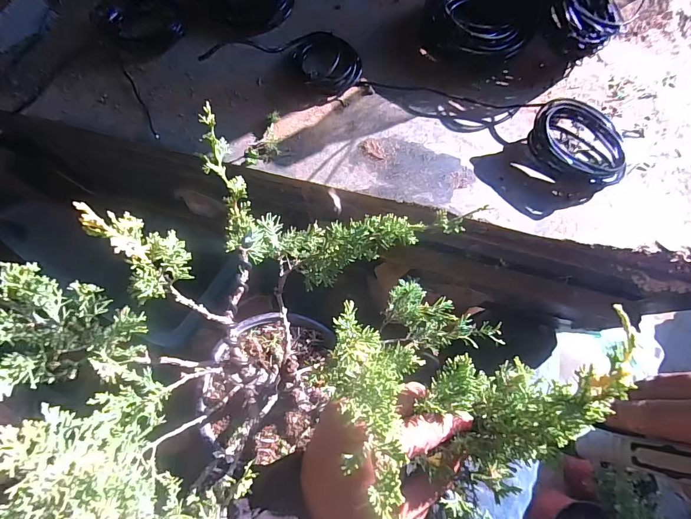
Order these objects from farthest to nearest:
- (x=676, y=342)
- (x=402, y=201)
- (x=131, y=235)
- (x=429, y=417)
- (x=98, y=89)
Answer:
(x=676, y=342) > (x=98, y=89) > (x=402, y=201) > (x=429, y=417) > (x=131, y=235)

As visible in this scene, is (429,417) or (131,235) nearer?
(131,235)

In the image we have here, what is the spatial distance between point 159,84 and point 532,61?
1.248 feet

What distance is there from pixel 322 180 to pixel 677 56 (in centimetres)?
39.0

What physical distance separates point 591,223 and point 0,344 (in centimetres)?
43.1

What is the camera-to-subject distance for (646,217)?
310 millimetres

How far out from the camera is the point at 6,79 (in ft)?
1.142

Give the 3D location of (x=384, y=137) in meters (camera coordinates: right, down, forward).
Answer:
(0.037, -0.118, 0.338)

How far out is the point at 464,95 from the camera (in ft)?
1.153

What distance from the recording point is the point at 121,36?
361mm

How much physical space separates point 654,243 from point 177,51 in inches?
19.12

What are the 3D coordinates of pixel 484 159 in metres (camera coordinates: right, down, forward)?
(0.130, -0.094, 0.330)

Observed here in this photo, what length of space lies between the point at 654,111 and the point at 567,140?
0.097 meters

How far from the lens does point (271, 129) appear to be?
0.335 metres

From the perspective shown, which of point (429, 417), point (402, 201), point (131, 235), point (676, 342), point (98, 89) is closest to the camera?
point (131, 235)

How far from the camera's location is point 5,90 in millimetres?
343

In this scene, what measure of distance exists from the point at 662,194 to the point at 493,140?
157mm

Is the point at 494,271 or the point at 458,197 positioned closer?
the point at 458,197

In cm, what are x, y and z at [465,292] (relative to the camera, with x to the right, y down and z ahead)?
(13.9, 3.9, 40.8)

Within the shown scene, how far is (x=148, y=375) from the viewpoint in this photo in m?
0.219

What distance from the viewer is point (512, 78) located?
35.7 centimetres

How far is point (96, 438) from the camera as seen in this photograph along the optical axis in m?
0.191

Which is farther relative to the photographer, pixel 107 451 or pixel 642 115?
pixel 642 115
